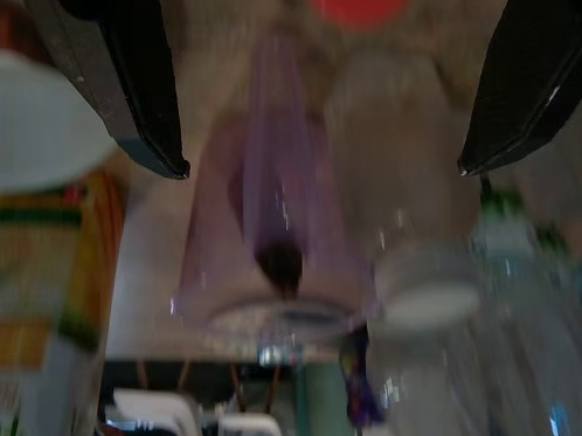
- How far does the camera sit from the point at (64,55)?
- around 68 millimetres
- How far does the camera sit from the point at (126,66)?
- around 71 millimetres
- How far does the camera sit from the point at (20,152)?
- around 207 millimetres
